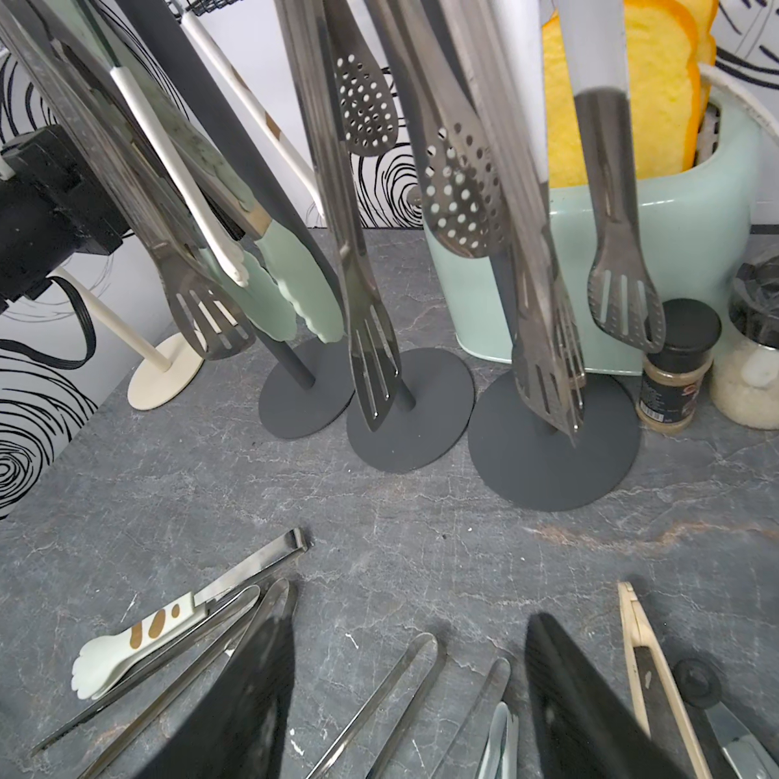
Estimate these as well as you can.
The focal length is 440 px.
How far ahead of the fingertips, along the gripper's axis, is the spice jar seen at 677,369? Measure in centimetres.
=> 19.3
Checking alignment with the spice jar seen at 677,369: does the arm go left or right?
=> right
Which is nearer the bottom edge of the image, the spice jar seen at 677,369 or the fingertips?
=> the fingertips
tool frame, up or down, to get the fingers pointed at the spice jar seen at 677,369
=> down
